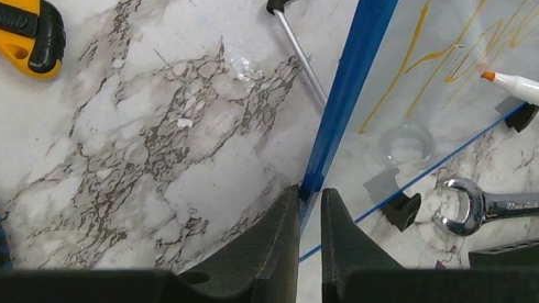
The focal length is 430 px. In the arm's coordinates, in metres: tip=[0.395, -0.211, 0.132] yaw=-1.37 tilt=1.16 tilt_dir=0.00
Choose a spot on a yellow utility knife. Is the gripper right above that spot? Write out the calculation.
Yellow utility knife: at (18, 23)
Spot straight below the gripper: (311, 198)
Offset right in the picture ≈ -0.114 m
Offset up in the picture ≈ 0.086 m
Picture right, in the arm's axes = (cos(yaw), sin(yaw)) = (cos(-1.37), sin(-1.37)) = (0.199, -0.980)
Picture up, in the arm's axes = (-sin(yaw), cos(yaw)) = (0.980, 0.199)
Move = offset right · picture right + offset up · picture up = -0.114 · (0.199, -0.980) + 0.086 · (0.980, 0.199) = (0.062, 0.129) m
Goal = tip + move = (0.395, -0.211) + (0.062, 0.129) = (0.457, -0.082) m
Length of the move = √(0.062² + 0.129²) = 0.143 m
Lined up (within 0.02 m)? 0.143 ≥ 0.02, so no
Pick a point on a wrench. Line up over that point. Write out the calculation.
Wrench: at (483, 206)
Spot straight below the gripper: (311, 198)
Offset right in the picture ≈ 0.177 m
Offset up in the picture ≈ 0.012 m
Picture right, in the arm's axes = (cos(yaw), sin(yaw)) = (cos(-1.37), sin(-1.37)) = (0.199, -0.980)
Picture up, in the arm's axes = (-sin(yaw), cos(yaw)) = (0.980, 0.199)
Move = offset right · picture right + offset up · picture up = 0.177 · (0.199, -0.980) + 0.012 · (0.980, 0.199) = (0.047, -0.171) m
Goal = tip + move = (0.395, -0.211) + (0.047, -0.171) = (0.442, -0.382) m
Length of the move = √(0.047² + (-0.171)²) = 0.177 m
Lined up before moving (within 0.02 m)? 0.177 ≥ 0.02, so no
